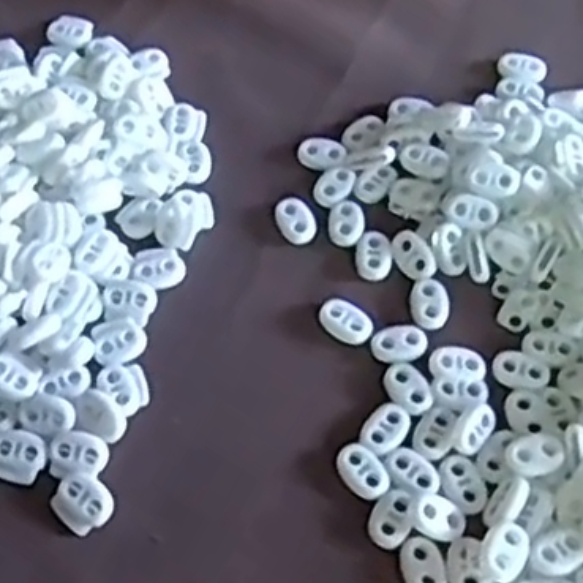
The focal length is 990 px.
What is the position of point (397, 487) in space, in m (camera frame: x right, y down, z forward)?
(0.039, 0.073, 0.380)

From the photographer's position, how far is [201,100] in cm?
47.1

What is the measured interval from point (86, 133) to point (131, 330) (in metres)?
0.096

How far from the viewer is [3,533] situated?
368 mm

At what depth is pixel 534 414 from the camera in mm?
398

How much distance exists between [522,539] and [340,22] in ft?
0.879

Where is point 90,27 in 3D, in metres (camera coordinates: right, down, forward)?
(-0.102, -0.134, 0.491)

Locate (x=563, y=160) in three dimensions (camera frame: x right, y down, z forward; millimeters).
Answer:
(119, -58, 440)

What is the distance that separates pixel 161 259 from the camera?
42.4 cm

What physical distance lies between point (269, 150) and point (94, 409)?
0.151 m

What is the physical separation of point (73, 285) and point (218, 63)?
0.145m

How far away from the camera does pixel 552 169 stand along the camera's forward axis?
437 millimetres

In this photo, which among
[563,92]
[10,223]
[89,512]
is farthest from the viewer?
[563,92]

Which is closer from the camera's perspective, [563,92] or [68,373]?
[68,373]

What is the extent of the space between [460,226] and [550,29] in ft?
0.470

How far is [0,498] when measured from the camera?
37.4 centimetres

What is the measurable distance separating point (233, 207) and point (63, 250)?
3.07 inches

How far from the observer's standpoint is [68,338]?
39.2 centimetres

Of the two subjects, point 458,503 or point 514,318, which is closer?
point 458,503

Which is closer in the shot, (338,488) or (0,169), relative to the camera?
(338,488)

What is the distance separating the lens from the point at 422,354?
40.7 centimetres

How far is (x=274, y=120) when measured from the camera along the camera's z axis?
0.471 metres

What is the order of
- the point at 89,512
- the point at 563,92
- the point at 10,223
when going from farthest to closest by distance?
1. the point at 563,92
2. the point at 10,223
3. the point at 89,512
